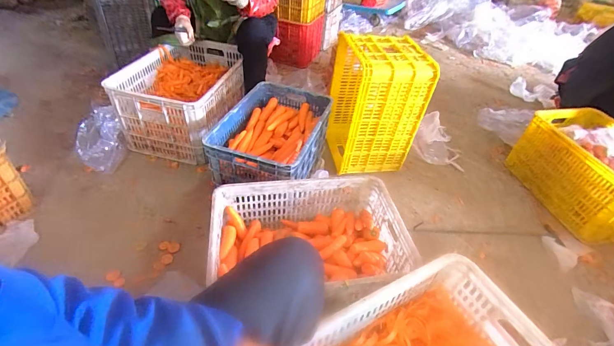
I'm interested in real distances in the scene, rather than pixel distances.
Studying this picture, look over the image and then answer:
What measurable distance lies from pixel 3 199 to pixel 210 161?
0.697 metres

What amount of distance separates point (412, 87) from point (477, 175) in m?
0.672

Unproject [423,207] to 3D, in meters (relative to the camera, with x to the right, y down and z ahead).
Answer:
(0.511, 0.152, 1.341)

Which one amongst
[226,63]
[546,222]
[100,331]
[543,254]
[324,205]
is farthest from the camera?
[226,63]

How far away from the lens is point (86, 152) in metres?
1.264

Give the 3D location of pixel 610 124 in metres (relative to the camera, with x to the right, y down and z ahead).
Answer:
(1.401, -0.223, 1.413)

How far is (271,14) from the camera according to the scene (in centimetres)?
152.8

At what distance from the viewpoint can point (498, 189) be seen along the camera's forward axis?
146.7cm

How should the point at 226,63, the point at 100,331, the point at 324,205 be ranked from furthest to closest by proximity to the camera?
the point at 226,63 > the point at 324,205 > the point at 100,331

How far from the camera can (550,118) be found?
57.81 inches

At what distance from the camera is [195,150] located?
4.386 feet

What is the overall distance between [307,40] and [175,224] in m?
1.639

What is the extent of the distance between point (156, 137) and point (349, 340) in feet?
3.664

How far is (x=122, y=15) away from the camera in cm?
186.1

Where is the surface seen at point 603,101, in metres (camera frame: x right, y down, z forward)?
(1.404, -0.338, 1.449)

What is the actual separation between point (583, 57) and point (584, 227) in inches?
38.23

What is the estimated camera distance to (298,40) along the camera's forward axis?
7.194 ft

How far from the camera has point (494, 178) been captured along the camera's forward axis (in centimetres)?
152.1

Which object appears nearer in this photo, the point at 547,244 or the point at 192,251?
the point at 192,251

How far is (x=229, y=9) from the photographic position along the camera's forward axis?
4.772 ft

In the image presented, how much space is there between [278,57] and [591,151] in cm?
185.7

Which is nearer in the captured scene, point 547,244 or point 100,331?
point 100,331

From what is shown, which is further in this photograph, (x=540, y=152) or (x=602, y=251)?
(x=540, y=152)
